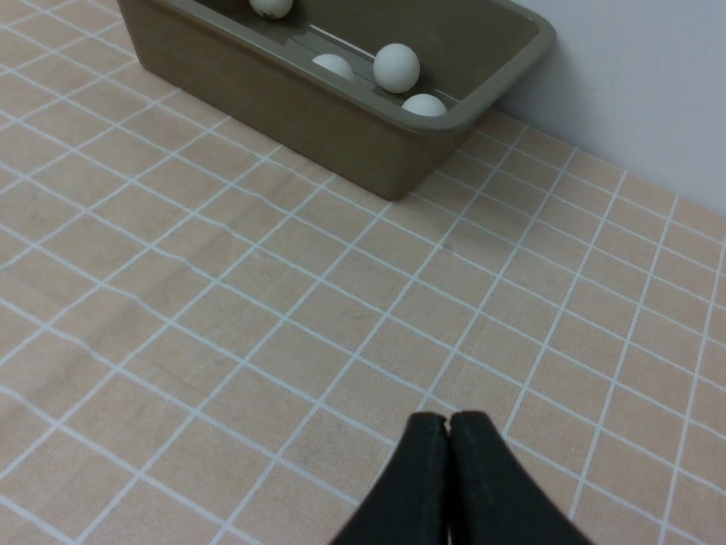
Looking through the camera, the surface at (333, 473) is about 345 mm away.
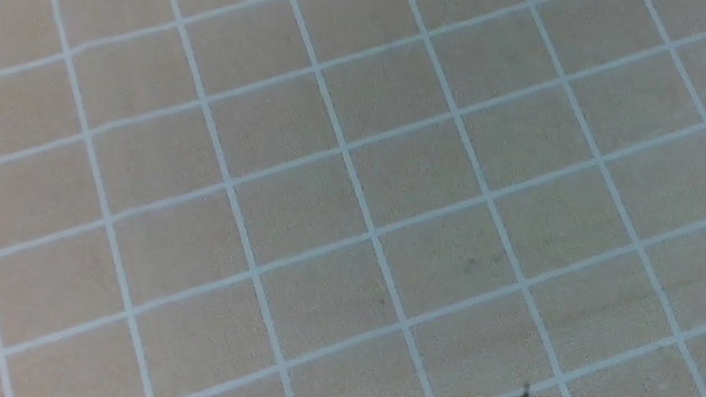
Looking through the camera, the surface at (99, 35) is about 437 mm away.
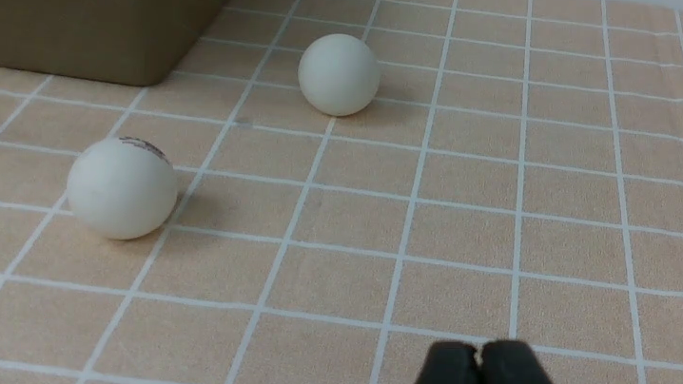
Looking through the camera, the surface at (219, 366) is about 310 mm away.
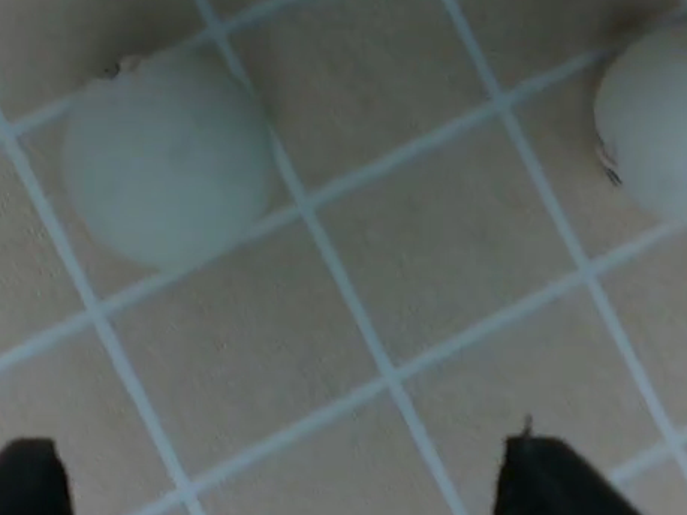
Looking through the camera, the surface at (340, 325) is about 277 mm away.
